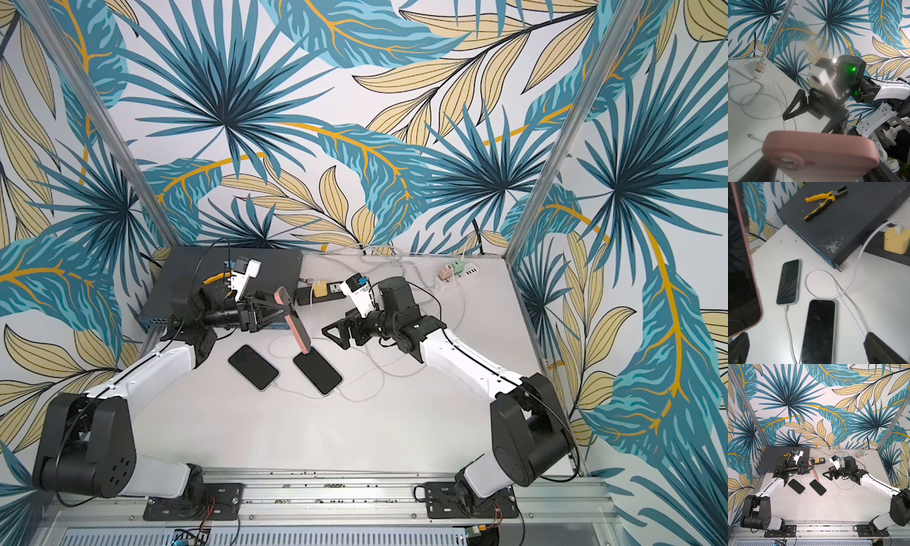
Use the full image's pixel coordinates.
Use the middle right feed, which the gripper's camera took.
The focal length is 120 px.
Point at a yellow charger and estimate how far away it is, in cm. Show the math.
Pixel: (896, 240)
Edges: (892, 252), (901, 225)
Apparent size = √((901 - 892)² + (252 - 225)²) = 28 px
Real size ≈ 5.7 cm
Distance = focal length · real size / apparent size = 120 · 5.7 / 28 = 24.4 cm
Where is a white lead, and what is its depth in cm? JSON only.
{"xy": [788, 325], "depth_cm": 32.5}
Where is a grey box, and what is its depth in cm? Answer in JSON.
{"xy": [859, 221], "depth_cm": 32.8}
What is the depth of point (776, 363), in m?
0.29
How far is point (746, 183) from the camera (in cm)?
50.4
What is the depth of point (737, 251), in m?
0.11
